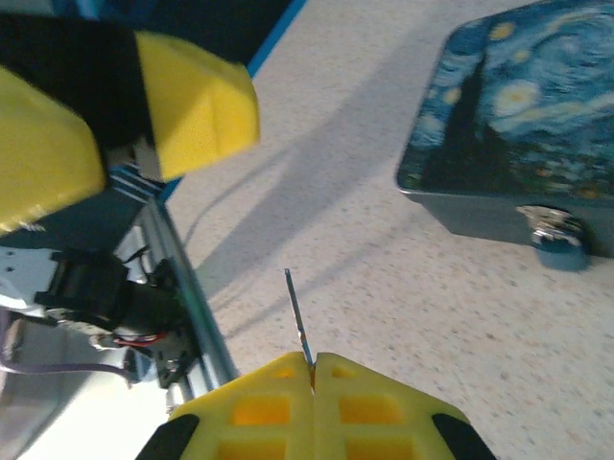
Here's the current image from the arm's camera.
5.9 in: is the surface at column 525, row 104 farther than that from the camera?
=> Yep
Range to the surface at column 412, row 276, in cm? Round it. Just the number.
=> 29
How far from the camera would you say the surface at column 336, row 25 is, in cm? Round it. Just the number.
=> 52
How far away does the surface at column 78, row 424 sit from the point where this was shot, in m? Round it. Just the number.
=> 0.57
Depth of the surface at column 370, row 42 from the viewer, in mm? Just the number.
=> 450
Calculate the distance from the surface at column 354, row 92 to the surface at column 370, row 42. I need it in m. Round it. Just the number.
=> 0.07
